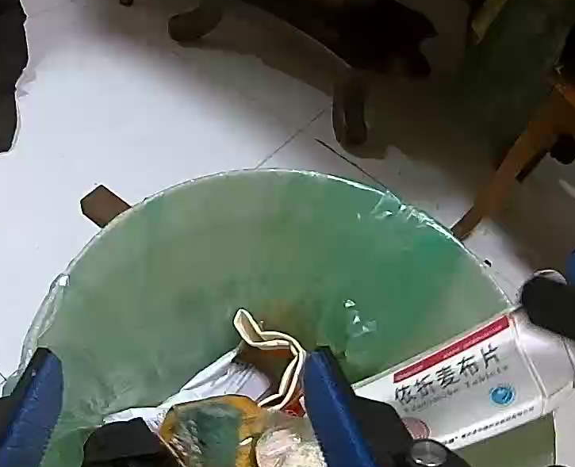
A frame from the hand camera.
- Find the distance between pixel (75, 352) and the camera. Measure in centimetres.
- ~18.6 centimetres.
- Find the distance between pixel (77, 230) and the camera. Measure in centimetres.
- ~75.5 centimetres.
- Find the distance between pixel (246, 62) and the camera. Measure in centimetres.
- ~117.3 centimetres.
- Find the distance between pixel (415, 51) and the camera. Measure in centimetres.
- ~134.0 centimetres.
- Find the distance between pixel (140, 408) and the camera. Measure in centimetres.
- ~26.5 centimetres.
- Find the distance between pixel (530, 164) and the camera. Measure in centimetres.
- ~118.4 centimetres.
